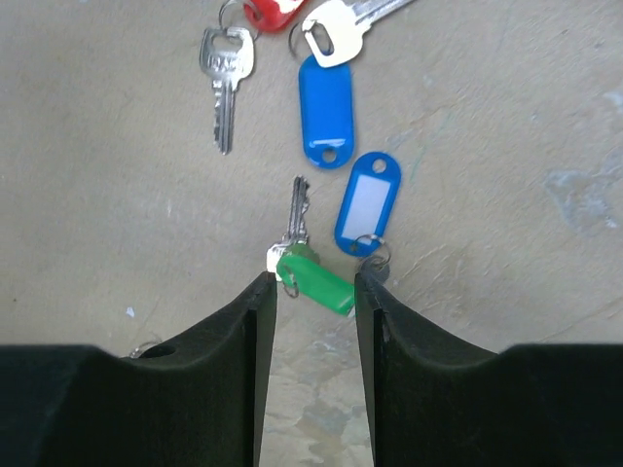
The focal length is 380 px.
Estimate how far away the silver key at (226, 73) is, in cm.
16.1
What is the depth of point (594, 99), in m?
0.151
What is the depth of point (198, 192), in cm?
18.5
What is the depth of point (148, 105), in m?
0.178
